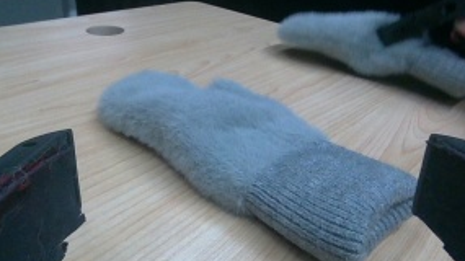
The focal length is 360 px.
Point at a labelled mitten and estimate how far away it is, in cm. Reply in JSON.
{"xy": [260, 162], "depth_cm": 19.9}
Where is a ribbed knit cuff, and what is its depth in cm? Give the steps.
Position in the image: (330, 196)
Edges: (276, 162), (390, 232)
Span in pixels = sqrt((390 - 276)^2 + (232 - 162)^2) = 134 px
True span ≈ 6.6 cm
Depth = focal length * true span / span in pixels = 360 * 6.6 / 134 = 17.7 cm
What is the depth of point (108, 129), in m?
0.262
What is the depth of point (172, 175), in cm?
22.1
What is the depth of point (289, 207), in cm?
16.9
